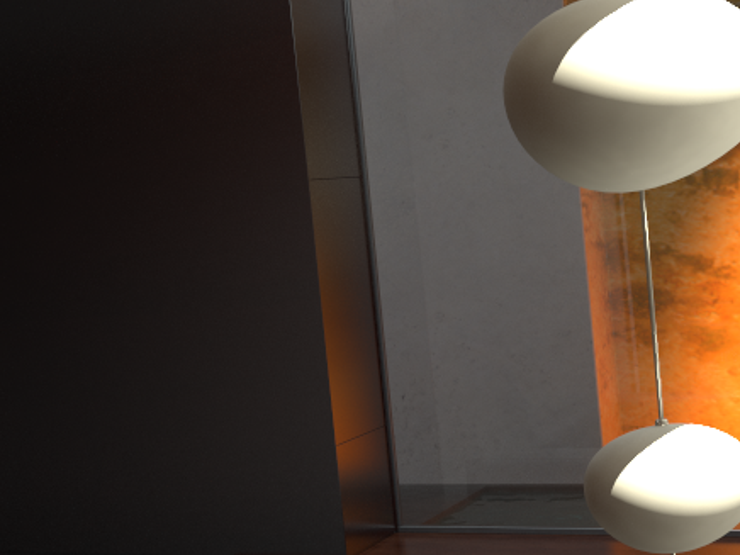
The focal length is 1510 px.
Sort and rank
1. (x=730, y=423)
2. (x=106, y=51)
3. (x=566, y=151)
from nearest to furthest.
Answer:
1. (x=566, y=151)
2. (x=730, y=423)
3. (x=106, y=51)

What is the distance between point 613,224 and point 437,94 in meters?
0.82

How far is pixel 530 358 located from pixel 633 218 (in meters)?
0.64

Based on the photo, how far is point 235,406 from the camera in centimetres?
558

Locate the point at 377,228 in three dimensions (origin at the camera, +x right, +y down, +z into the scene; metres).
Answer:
(0.03, -0.19, 5.81)

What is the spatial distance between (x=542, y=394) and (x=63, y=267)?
1.91m

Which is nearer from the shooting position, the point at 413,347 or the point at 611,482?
the point at 611,482

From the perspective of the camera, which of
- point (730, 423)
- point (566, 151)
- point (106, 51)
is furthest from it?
point (106, 51)

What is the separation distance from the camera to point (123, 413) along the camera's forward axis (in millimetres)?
5795

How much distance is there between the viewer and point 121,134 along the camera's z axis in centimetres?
569

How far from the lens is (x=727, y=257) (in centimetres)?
529

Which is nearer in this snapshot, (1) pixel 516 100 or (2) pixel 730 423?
(1) pixel 516 100

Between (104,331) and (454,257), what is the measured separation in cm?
138

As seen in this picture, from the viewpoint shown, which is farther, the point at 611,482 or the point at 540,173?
the point at 540,173

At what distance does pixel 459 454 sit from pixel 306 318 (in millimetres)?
834

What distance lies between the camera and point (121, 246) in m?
5.73

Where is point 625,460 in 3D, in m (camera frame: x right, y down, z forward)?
(0.12, 0.08, 0.71)

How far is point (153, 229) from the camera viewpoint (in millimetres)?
5665

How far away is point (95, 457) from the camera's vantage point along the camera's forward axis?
5867 mm

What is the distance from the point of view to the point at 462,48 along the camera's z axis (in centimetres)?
562

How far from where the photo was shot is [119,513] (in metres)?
5.84

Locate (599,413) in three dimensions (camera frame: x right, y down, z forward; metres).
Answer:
(0.82, 0.49, 5.52)

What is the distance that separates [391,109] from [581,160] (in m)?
5.10
